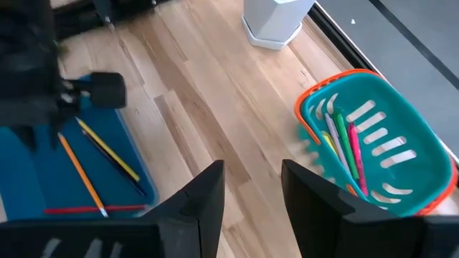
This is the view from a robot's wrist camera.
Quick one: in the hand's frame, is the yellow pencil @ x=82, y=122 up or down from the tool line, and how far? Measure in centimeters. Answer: down by 8.5 centimeters
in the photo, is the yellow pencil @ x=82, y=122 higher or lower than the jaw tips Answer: higher
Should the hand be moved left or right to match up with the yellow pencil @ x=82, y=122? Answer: left
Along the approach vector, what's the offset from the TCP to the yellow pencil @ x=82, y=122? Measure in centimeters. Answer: around 31.2 centimeters
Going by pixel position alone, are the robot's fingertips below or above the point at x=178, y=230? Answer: above
